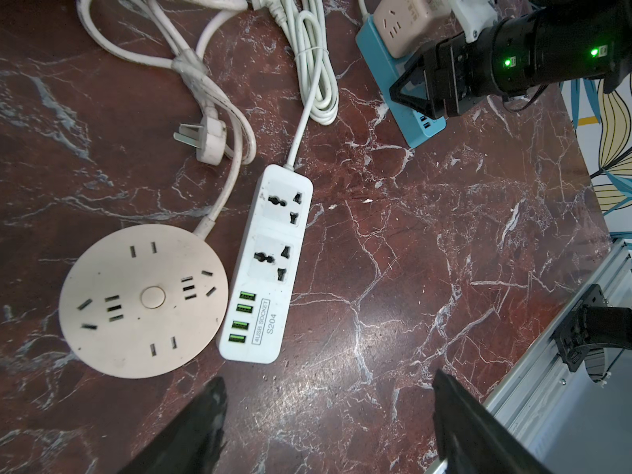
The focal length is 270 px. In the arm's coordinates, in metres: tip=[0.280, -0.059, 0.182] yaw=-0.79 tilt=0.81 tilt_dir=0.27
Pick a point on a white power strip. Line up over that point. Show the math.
White power strip: at (275, 229)
Spot straight below the gripper: (253, 337)
Gap right in the image ≈ 0.014 m
Gap up in the image ≈ 0.085 m
Image right, in the arm's axes = (cos(yaw), sin(yaw)) = (cos(-0.79), sin(-0.79)) = (0.704, -0.710)
Image up, in the arm's axes = (-sin(yaw), cos(yaw)) = (0.710, 0.704)
Move = gap right * image right + gap up * image up = 0.014 * (0.704, -0.710) + 0.085 * (0.710, 0.704) = (0.070, 0.050) m
Goal = tip + move = (0.280, -0.059) + (0.070, 0.050) = (0.350, -0.009) m
Length of the move = sqrt(0.070^2 + 0.050^2) = 0.086 m
Lined up already (within 0.02 m)? 0.086 >= 0.02, so no
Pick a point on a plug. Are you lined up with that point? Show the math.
Plug: at (404, 18)
Spot straight below the gripper: (253, 337)
Gap right in the image ≈ 0.135 m
Gap up in the image ≈ 0.312 m
Image right, in the arm's axes = (cos(yaw), sin(yaw)) = (cos(-0.79), sin(-0.79)) = (0.704, -0.710)
Image up, in the arm's axes = (-sin(yaw), cos(yaw)) = (0.710, 0.704)
Move = gap right * image right + gap up * image up = 0.135 * (0.704, -0.710) + 0.312 * (0.710, 0.704) = (0.317, 0.124) m
Goal = tip + move = (0.280, -0.059) + (0.317, 0.124) = (0.597, 0.065) m
Length of the move = sqrt(0.317^2 + 0.124^2) = 0.340 m
Lined up (within 0.02 m)? 0.340 >= 0.02, so no
